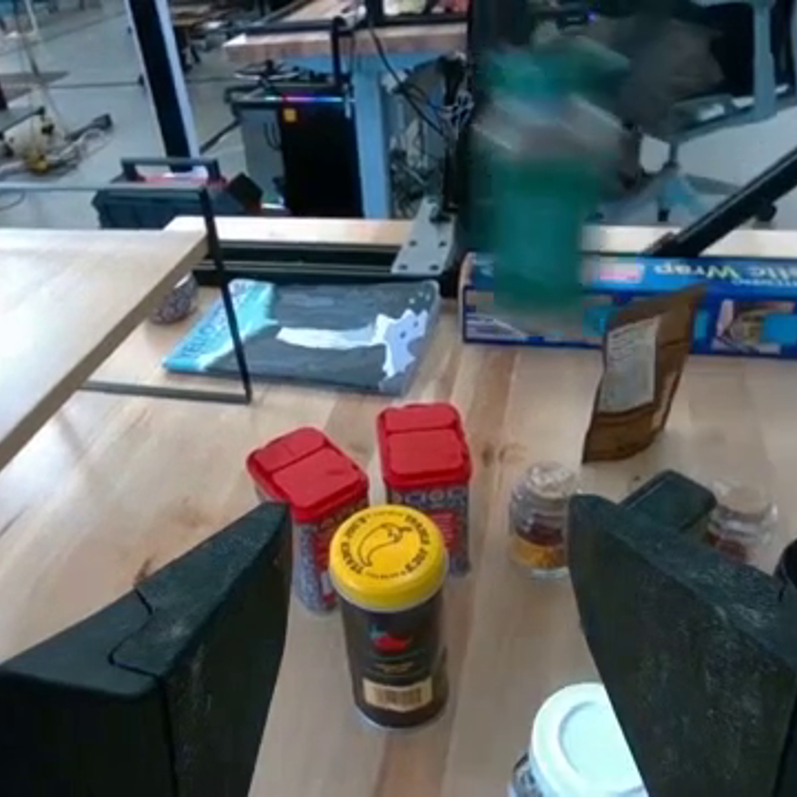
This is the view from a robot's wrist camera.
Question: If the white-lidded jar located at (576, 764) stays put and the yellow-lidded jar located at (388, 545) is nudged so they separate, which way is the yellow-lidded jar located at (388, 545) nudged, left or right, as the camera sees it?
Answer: left

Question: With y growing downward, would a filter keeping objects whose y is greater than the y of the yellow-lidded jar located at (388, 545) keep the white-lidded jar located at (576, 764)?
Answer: yes

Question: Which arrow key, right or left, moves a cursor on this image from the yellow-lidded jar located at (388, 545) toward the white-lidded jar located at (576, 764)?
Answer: right

